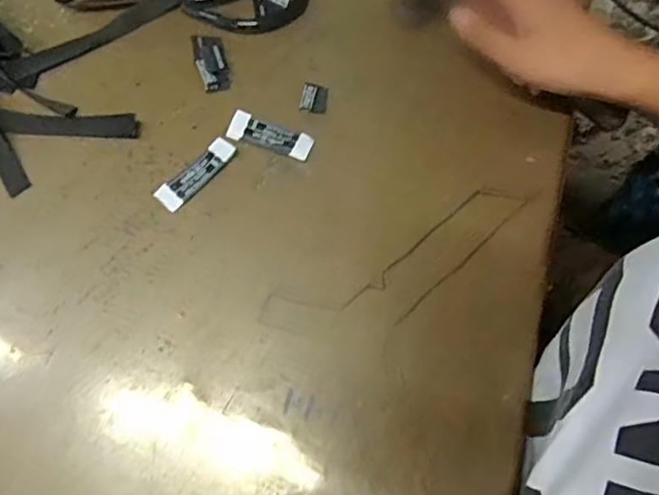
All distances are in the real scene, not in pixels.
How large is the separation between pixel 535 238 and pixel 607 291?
0.367 ft

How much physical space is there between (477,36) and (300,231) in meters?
0.181

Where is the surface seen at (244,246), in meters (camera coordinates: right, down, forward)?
(-0.058, -0.001, 0.391)

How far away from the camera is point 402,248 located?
1.297 ft

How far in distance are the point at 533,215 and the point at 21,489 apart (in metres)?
0.354

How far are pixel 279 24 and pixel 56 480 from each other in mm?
352

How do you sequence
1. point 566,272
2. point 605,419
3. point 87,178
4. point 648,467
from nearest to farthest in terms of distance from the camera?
point 648,467 < point 605,419 < point 87,178 < point 566,272

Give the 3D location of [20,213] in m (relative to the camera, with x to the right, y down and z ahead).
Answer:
(-0.216, -0.024, 0.397)

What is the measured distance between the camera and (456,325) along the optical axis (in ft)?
1.261

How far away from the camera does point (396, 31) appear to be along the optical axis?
456 mm

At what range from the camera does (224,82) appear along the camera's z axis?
1.413 feet

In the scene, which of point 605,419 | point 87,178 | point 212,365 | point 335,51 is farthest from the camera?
point 335,51

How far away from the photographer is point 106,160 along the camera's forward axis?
1.347 feet

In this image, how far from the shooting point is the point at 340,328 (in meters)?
0.377

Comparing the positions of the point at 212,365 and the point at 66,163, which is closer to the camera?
the point at 212,365

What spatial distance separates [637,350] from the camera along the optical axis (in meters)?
0.254

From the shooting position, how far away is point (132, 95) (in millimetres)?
428

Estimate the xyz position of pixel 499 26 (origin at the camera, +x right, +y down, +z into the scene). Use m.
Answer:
(0.114, -0.149, 0.387)

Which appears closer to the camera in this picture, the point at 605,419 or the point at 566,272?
the point at 605,419

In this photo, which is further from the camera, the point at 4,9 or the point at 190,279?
the point at 4,9

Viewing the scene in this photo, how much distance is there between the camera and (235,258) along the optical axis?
388 millimetres

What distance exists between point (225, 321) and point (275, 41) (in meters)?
0.224

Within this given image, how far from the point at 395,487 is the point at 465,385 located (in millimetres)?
73
